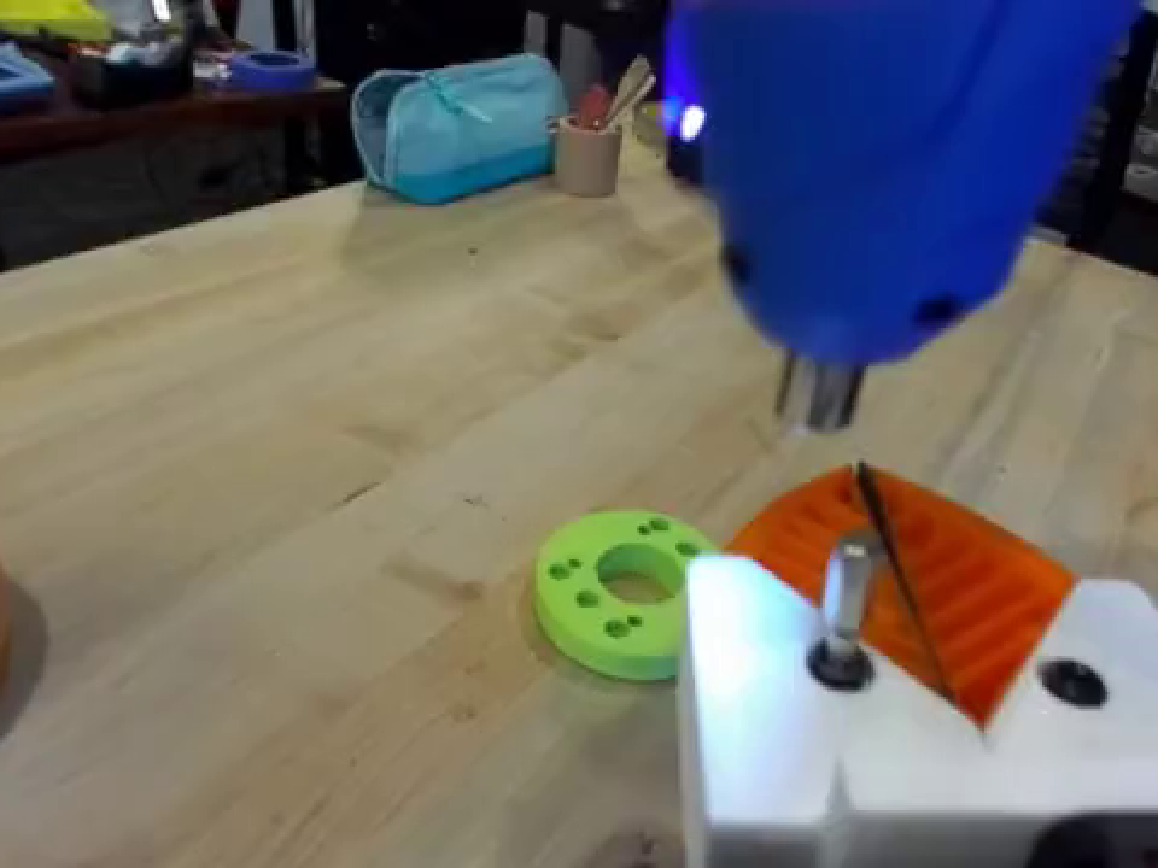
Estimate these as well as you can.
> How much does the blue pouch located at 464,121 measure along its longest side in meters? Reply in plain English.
A ruler laid along the blue pouch located at 464,121 would read about 0.185 meters.
